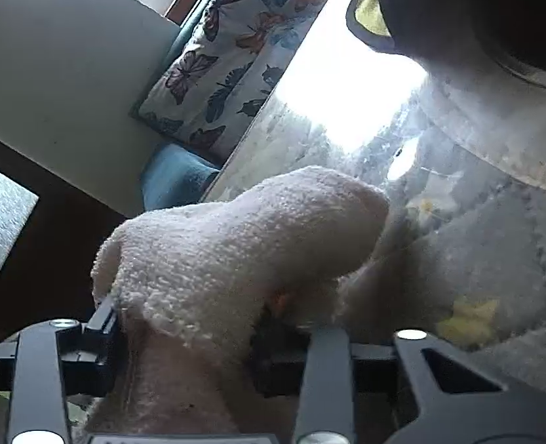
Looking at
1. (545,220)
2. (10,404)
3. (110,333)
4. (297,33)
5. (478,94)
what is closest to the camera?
(10,404)

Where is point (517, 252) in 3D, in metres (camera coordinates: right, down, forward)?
(0.074, 0.010, 0.134)

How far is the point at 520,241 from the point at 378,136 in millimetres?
117

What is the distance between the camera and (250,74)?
4.887ft

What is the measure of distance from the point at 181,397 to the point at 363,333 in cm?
9.9

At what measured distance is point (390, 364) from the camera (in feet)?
0.291

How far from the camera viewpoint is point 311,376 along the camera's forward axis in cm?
8.0

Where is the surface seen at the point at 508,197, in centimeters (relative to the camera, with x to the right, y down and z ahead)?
(7.8, -0.6, 14.7)

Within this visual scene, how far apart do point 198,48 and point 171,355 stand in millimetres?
1574

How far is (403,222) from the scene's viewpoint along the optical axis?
0.621 feet

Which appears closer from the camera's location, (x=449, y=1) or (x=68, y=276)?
(x=449, y=1)

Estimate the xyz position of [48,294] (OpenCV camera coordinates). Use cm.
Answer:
(-99.4, 34.0, 201.4)

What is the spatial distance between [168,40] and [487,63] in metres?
1.711

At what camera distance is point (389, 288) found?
0.579 ft

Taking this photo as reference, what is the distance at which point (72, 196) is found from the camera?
1.795 metres

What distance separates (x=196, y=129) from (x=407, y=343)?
152.0cm

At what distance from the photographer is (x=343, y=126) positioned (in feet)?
0.912

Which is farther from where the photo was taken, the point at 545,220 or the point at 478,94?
the point at 478,94

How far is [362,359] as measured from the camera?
0.091 meters

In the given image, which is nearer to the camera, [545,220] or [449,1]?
[545,220]

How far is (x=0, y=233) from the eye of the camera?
1.930 metres

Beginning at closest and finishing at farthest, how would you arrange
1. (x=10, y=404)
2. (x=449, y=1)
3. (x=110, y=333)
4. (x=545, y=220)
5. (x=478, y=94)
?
(x=10, y=404)
(x=110, y=333)
(x=545, y=220)
(x=478, y=94)
(x=449, y=1)

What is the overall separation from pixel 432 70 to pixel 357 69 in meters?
0.084
